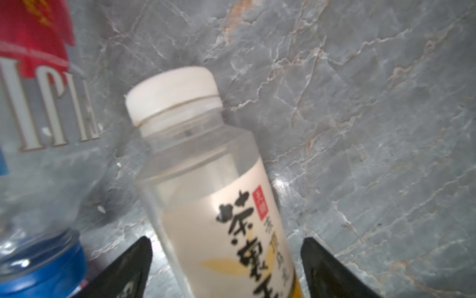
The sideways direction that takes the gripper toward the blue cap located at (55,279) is left.
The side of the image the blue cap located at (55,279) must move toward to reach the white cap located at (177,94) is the right.
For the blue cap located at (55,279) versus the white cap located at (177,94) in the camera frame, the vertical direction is down.
